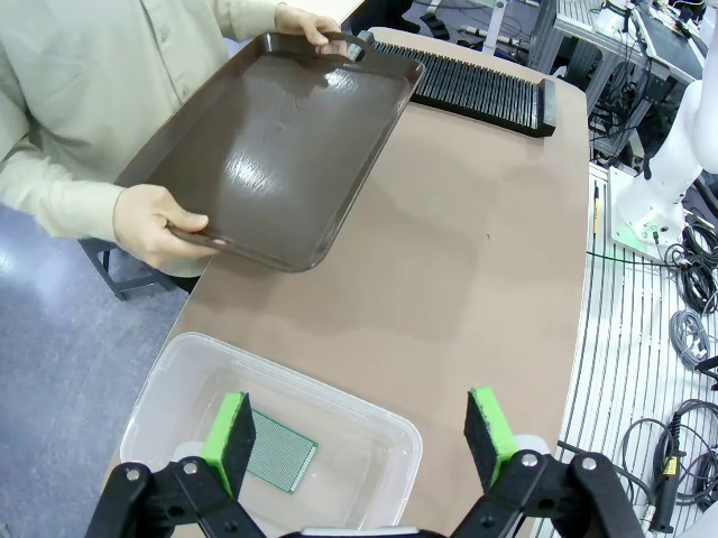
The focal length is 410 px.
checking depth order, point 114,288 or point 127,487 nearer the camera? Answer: point 127,487
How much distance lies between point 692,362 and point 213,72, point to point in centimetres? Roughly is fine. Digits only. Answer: 113
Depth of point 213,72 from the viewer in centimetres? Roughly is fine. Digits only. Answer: 58
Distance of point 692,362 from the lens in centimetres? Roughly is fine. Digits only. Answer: 68
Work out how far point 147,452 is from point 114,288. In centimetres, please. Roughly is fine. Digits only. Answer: 125
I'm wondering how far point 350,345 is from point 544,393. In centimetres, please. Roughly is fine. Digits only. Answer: 30
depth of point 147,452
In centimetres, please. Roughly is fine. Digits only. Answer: 44
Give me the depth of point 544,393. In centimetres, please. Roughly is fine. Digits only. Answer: 54
